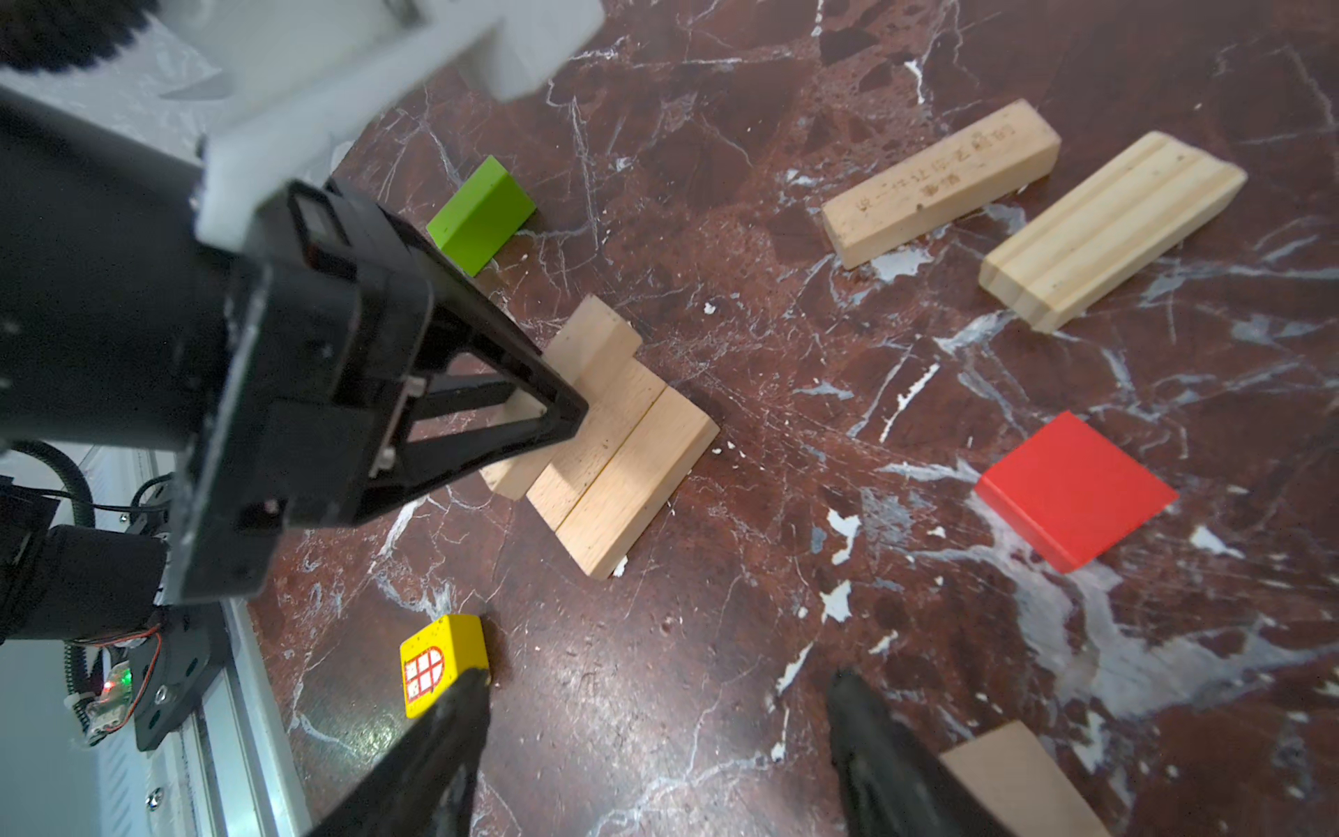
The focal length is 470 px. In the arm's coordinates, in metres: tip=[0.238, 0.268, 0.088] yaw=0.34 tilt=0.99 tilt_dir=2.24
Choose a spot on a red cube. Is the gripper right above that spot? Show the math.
Red cube: pixel (1067, 489)
Where the gripper would land: (752, 677)
Offset right in the image ≈ 0.096 m
Offset up in the image ≈ 0.043 m
Image right, in the arm's axes = (cos(yaw), sin(yaw)) = (cos(0.34), sin(0.34)) = (0.943, 0.333)
Image up, in the arm's axes = (-sin(yaw), cos(yaw)) = (-0.333, 0.943)
Move = offset right × image right + offset up × image up = 0.096 × (0.943, 0.333) + 0.043 × (-0.333, 0.943) = (0.076, 0.073) m
New position = tip + move = (0.238, 0.268) + (0.076, 0.073) = (0.314, 0.341) m
Distance to move = √(0.076² + 0.073²) = 0.105 m
Lined up (within 0.02 m)? 0.105 ≥ 0.02, so no
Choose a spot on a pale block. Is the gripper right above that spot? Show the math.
Pale block: pixel (1001, 152)
Where the gripper would land: (752, 677)
Offset right in the image ≈ 0.113 m
Offset up in the image ≈ 0.160 m
Image right, in the arm's axes = (cos(yaw), sin(yaw)) = (cos(0.34), sin(0.34)) = (0.943, 0.333)
Image up, in the arm's axes = (-sin(yaw), cos(yaw)) = (-0.333, 0.943)
Move = offset right × image right + offset up × image up = 0.113 × (0.943, 0.333) + 0.160 × (-0.333, 0.943) = (0.053, 0.189) m
New position = tip + move = (0.238, 0.268) + (0.053, 0.189) = (0.291, 0.457) m
Distance to move = √(0.053² + 0.189²) = 0.196 m
Lined up (within 0.02 m)? 0.196 ≥ 0.02, so no
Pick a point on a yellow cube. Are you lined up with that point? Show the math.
Yellow cube: pixel (443, 649)
Where the gripper would land: (752, 677)
Offset right in the image ≈ -0.123 m
Offset up in the image ≈ 0.010 m
Image right, in the arm's axes = (cos(yaw), sin(yaw)) = (cos(0.34), sin(0.34)) = (0.943, 0.333)
Image up, in the arm's axes = (-sin(yaw), cos(yaw)) = (-0.333, 0.943)
Move = offset right × image right + offset up × image up = -0.123 × (0.943, 0.333) + 0.010 × (-0.333, 0.943) = (-0.119, -0.032) m
New position = tip + move = (0.238, 0.268) + (-0.119, -0.032) = (0.119, 0.236) m
Distance to move = √((-0.119)² + (-0.032)²) = 0.123 m
Lined up (within 0.02 m)? 0.123 ≥ 0.02, so no
